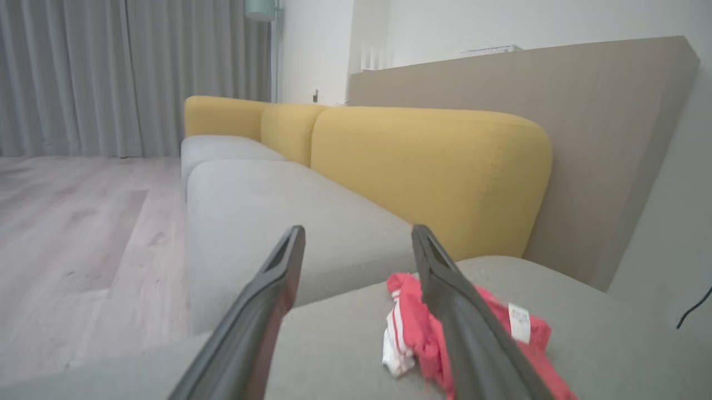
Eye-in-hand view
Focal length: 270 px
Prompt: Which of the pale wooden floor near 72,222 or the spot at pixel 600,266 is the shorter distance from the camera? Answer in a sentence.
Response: When the pale wooden floor near 72,222 and the spot at pixel 600,266 are compared by distance to the camera, the closer is the spot at pixel 600,266.

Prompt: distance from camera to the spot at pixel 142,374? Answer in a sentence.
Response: The spot at pixel 142,374 has a depth from the camera of 0.248 metres.

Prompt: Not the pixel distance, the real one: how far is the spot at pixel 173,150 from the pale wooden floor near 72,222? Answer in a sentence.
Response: A string stretched from the spot at pixel 173,150 to the pale wooden floor near 72,222 would measure 1.881 metres.

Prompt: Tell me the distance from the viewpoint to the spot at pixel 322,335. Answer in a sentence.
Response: In camera coordinates, the spot at pixel 322,335 has a depth of 0.311 metres.

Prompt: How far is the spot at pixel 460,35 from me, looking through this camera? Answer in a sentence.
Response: From the viewpoint of this photo, the spot at pixel 460,35 is 1.315 metres away.

